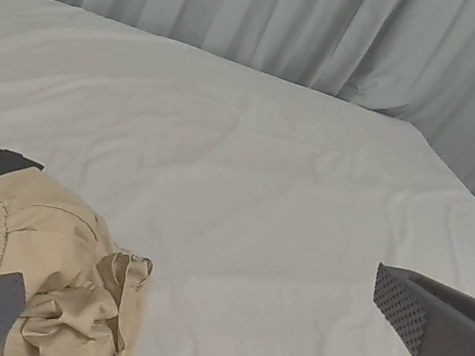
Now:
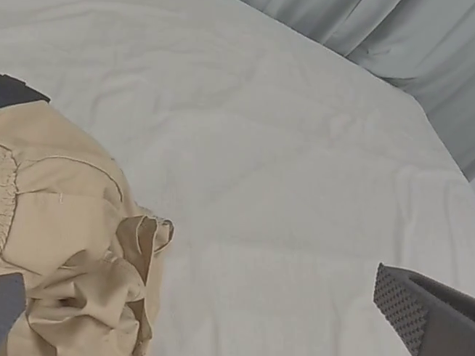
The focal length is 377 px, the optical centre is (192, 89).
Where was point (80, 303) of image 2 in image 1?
[58, 315]
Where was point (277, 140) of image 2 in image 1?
[259, 183]
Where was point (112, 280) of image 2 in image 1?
[87, 299]
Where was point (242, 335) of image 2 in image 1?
[221, 355]
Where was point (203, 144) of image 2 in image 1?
[184, 193]
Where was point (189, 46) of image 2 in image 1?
[172, 107]
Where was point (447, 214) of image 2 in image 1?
[448, 231]
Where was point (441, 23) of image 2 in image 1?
[423, 47]
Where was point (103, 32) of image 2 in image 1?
[91, 105]
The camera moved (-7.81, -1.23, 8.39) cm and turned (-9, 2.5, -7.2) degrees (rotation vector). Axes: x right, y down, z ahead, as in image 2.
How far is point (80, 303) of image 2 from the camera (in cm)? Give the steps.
In image 1: (58, 315)
Lens distortion: too large to triangulate
Estimated depth ~ 23.9 cm
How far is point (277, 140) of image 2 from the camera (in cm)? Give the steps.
In image 1: (259, 183)
Lens distortion: small
With the camera's turn undone = (259, 183) rotated by (9, -2.5, 7.2) degrees = (232, 128)
Shift in x = 232 - 277 = -45 px
Pixels from centre = 232 - 192 = 40 px
Depth = (focal length * move right - pixels from centre * move ahead) / shift = (377 * (-7.81) - 40 * 8.39) / (-45) = (-2944.37 - 335.6) / (-45) = -3279.97 / (-45) = 72.9 cm
